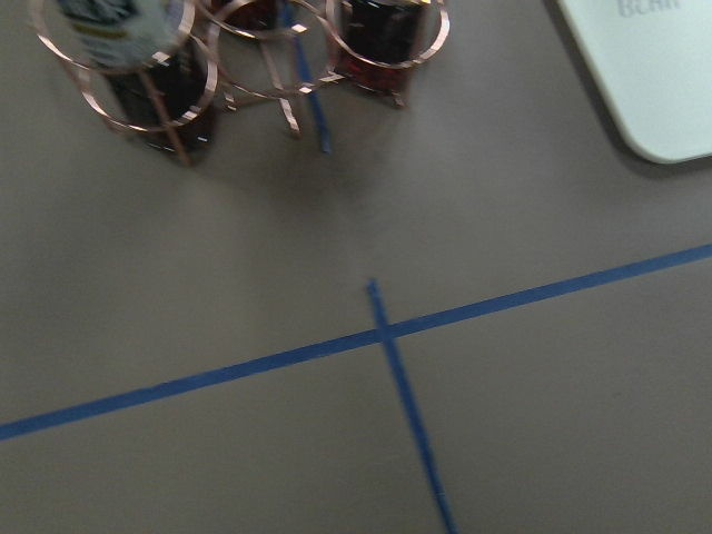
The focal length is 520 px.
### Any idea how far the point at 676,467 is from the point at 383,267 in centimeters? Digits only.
25

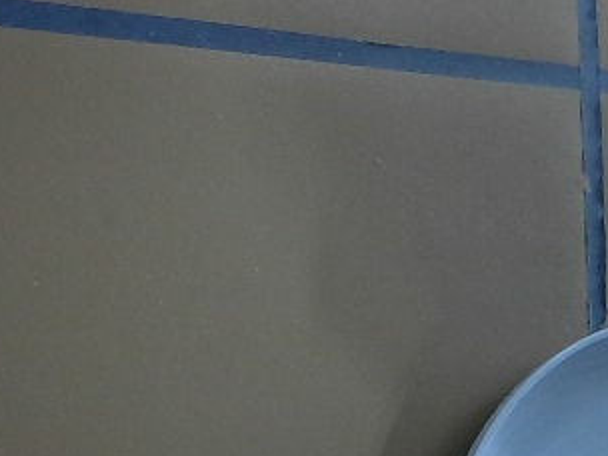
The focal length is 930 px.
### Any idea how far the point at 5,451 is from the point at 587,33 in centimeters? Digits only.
28

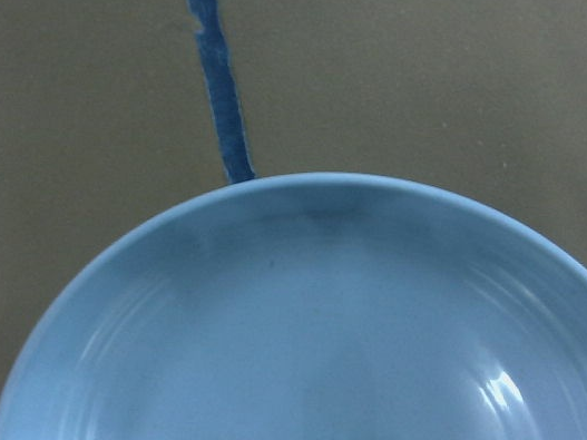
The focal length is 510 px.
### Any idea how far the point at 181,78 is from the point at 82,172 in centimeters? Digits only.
4

